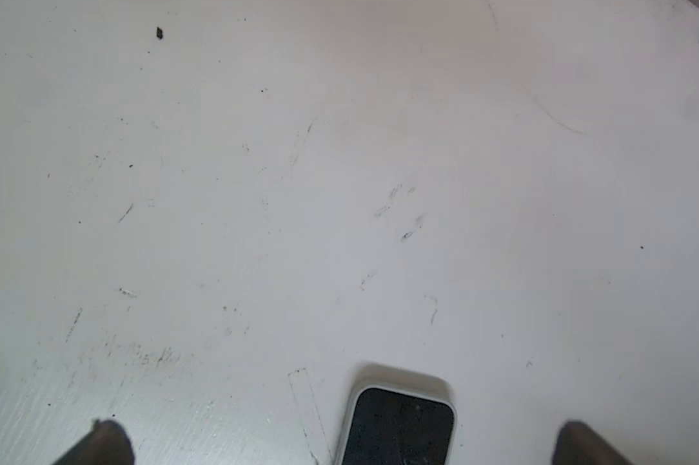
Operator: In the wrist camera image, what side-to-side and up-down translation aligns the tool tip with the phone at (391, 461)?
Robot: right 33 mm; down 182 mm
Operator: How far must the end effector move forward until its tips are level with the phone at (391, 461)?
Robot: 121 mm
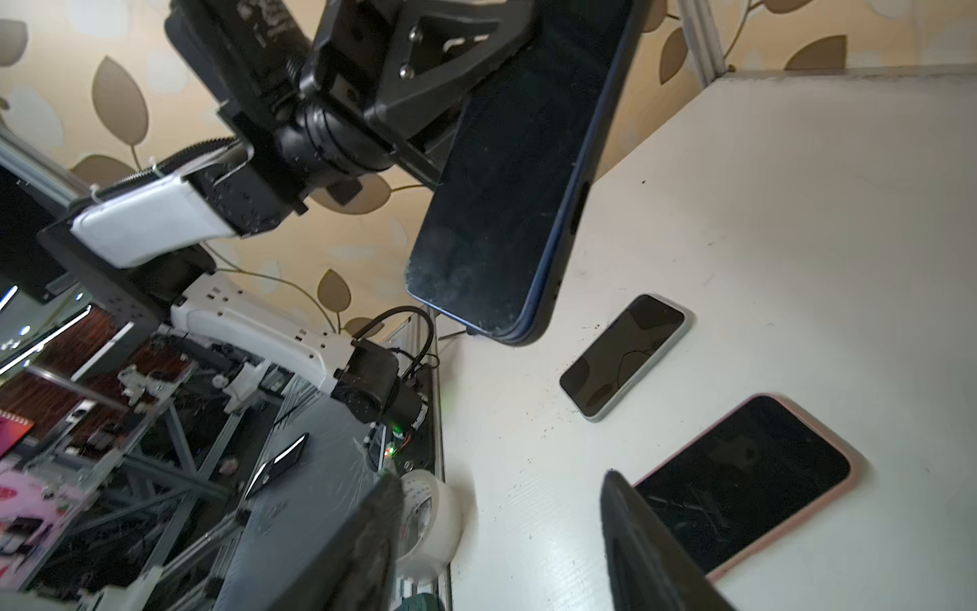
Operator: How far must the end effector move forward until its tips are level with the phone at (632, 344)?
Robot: 253 mm
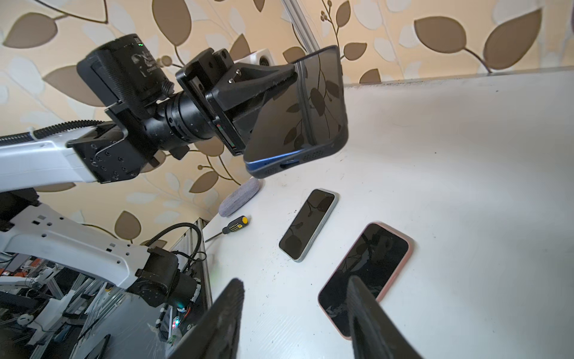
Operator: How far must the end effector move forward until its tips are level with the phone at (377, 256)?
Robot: 151 mm
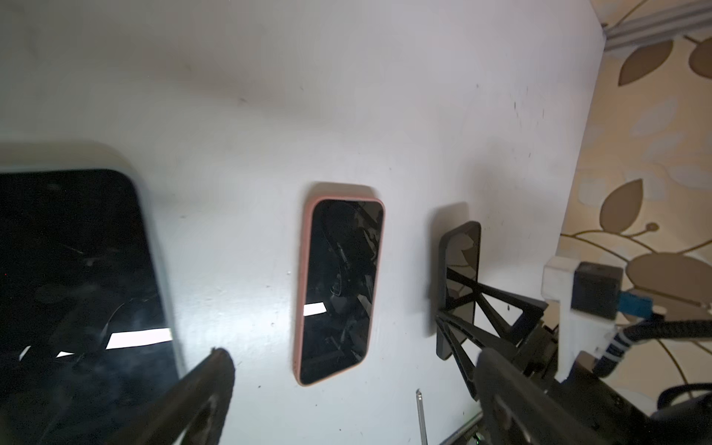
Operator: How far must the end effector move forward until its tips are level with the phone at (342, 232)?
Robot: 112 mm
